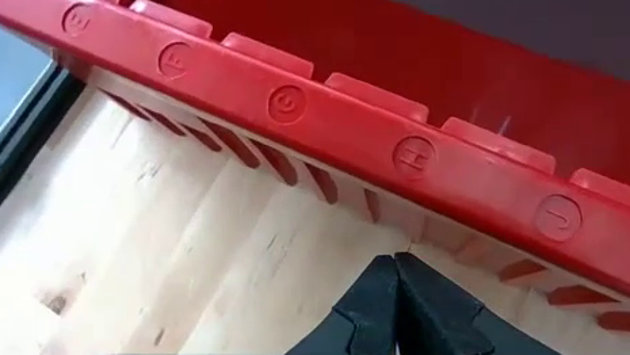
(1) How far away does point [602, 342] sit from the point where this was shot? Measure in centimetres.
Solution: approx. 24.5 centimetres
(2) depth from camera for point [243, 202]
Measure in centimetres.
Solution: approx. 31.4 centimetres
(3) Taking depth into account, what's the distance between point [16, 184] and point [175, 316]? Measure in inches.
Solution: approx. 6.6 inches
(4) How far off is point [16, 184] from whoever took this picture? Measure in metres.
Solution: approx. 0.353 metres
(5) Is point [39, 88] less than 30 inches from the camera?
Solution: yes
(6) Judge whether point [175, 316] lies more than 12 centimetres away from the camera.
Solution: yes
